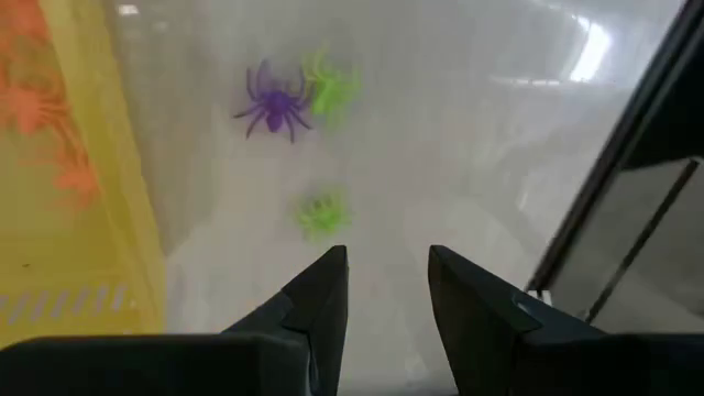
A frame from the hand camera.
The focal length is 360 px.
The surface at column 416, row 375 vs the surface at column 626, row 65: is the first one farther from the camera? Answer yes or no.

yes

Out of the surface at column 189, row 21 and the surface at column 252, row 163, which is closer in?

the surface at column 189, row 21

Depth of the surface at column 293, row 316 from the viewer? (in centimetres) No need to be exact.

6 centimeters

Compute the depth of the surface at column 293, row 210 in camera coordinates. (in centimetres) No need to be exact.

15 centimeters

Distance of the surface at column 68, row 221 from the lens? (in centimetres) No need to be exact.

13 centimeters

